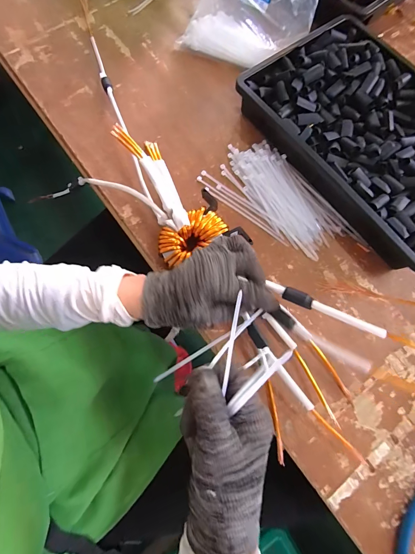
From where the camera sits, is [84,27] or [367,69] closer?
[367,69]

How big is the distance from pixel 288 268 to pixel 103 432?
1.155 ft

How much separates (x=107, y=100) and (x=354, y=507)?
62.8 cm

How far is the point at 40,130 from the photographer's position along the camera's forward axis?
48.14 inches

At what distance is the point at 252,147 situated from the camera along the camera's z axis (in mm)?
449

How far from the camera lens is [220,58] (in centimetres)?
48.7

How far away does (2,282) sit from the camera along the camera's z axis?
317 millimetres

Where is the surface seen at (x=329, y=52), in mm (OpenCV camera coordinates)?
(186, -343, 420)

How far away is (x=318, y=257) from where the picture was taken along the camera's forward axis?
0.43m

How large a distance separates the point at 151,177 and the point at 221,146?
14.3cm

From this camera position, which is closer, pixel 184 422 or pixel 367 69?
pixel 184 422

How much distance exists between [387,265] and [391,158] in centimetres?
15.4

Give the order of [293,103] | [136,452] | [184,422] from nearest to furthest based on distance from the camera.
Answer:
[184,422] → [293,103] → [136,452]

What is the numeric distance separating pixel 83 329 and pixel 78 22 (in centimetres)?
55.0

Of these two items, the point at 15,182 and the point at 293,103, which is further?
the point at 15,182

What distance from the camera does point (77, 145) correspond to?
0.43 meters

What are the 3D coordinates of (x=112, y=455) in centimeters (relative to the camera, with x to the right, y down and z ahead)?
(-13.4, 24.4, 45.2)

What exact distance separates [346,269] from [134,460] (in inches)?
15.91

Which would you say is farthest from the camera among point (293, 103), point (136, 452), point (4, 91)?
point (4, 91)

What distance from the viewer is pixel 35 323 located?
33.9 cm

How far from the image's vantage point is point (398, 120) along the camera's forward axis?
430 mm

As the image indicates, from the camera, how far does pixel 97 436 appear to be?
1.464 ft

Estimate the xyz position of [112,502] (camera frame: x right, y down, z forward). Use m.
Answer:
(-0.130, 0.299, 0.443)
